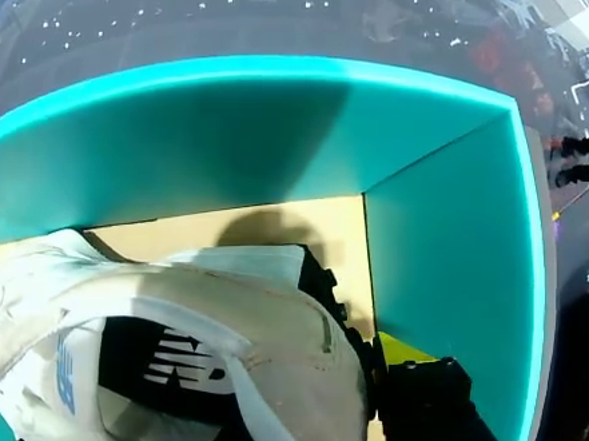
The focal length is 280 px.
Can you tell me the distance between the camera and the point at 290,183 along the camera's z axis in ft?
0.480

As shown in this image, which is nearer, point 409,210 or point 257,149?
point 257,149

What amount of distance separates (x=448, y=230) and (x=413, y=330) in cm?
6.8

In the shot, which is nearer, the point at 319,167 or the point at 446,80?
the point at 446,80

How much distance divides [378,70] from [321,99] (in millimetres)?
16

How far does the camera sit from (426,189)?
0.123m

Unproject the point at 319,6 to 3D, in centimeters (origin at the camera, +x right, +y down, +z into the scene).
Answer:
(1.2, -21.7, 22.8)

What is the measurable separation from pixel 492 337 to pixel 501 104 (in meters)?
0.086

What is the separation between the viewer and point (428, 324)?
0.128 metres

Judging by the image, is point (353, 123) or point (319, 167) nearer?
point (353, 123)

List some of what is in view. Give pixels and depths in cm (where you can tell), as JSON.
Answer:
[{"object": "box wall", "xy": [454, 233], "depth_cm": 10.5}, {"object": "shoe", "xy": [187, 352]}]

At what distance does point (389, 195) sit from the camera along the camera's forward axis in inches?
6.31

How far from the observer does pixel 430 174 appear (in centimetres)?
11.8

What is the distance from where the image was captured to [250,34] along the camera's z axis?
21.2 cm

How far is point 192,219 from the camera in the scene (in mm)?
179

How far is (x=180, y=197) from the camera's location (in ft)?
0.458

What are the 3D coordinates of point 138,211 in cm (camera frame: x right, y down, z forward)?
(-9.4, -0.6, 15.0)

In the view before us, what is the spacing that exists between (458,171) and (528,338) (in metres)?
0.071
